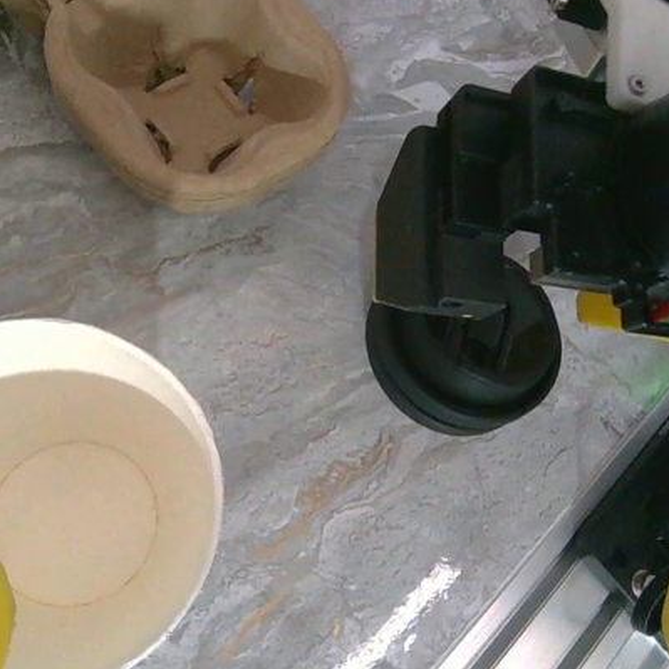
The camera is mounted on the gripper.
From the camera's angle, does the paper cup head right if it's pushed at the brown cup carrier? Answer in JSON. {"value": "yes"}
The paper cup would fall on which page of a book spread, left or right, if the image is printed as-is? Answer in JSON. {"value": "left"}
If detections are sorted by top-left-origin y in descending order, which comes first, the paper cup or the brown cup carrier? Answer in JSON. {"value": "the paper cup"}
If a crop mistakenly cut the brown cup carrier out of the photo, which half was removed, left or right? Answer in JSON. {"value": "left"}
